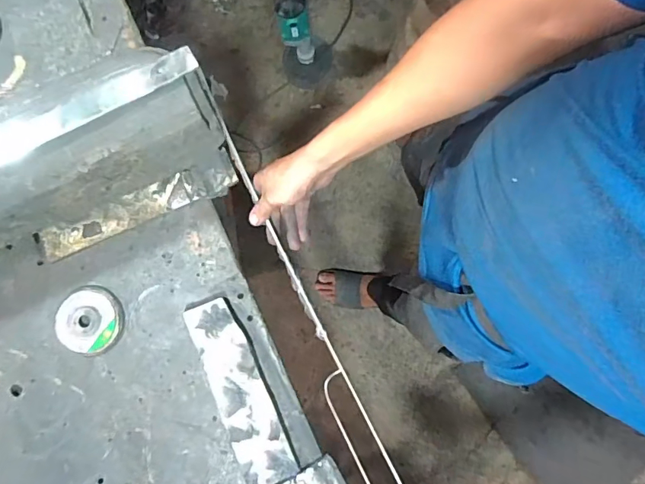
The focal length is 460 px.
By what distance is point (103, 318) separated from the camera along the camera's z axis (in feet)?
1.873

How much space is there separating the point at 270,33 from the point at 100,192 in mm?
1306

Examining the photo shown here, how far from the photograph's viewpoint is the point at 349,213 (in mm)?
1539

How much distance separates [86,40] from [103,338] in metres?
0.420

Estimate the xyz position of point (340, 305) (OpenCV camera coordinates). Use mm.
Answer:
(53, 197, 1453)

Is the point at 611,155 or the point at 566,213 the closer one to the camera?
the point at 611,155

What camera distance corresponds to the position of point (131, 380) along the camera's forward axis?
57.4cm

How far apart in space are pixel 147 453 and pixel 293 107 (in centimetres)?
126.2

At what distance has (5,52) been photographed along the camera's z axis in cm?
61.3

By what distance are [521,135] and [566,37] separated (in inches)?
3.52

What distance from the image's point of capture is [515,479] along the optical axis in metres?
1.458

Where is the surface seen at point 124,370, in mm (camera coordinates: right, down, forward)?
(-253, 163, 574)

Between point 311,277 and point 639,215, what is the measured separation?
124.1cm

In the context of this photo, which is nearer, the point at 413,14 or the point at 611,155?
the point at 611,155

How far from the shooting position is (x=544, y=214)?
302mm

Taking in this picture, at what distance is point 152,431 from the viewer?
0.568m

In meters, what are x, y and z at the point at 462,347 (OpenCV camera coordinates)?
(0.164, 0.124, 0.559)

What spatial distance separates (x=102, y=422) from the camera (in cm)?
56.7

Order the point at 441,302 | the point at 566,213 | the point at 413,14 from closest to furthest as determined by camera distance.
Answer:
the point at 566,213
the point at 441,302
the point at 413,14

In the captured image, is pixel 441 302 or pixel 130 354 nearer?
pixel 441 302

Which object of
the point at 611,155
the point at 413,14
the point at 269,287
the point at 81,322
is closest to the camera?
the point at 611,155

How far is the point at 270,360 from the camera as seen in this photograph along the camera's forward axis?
0.594 metres

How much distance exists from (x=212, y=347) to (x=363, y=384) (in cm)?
95.7
